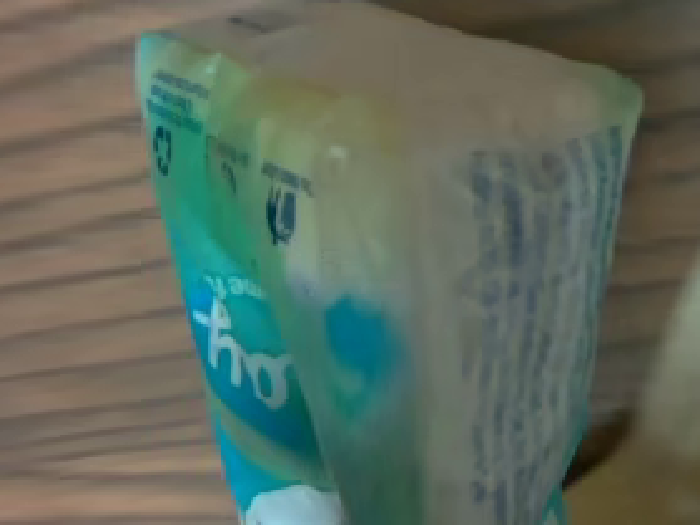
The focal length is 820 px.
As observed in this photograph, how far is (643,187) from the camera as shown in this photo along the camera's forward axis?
0.422ft

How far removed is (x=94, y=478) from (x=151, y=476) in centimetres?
1.2

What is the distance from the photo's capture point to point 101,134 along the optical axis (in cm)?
14.5

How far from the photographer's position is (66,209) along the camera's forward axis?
0.150 meters

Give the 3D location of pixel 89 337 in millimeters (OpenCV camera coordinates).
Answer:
(-47, 14, 156)

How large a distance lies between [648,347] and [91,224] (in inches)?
3.94

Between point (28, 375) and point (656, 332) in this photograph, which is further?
point (28, 375)

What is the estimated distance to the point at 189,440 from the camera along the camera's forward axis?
0.521 feet

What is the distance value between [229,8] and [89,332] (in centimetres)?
6.4

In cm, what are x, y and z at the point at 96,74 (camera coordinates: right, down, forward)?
(-4.1, -3.1, 14.2)

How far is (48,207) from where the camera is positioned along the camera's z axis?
0.494 ft

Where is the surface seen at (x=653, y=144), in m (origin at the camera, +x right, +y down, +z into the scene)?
(0.049, -0.019, 0.126)

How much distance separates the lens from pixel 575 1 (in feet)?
0.404

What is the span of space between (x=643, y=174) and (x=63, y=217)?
0.328ft

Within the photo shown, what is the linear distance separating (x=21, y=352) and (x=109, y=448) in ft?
0.079

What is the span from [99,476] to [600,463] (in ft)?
0.318

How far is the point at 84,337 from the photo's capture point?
15.7 centimetres

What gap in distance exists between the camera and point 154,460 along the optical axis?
16.2cm

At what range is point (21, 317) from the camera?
15.8 cm
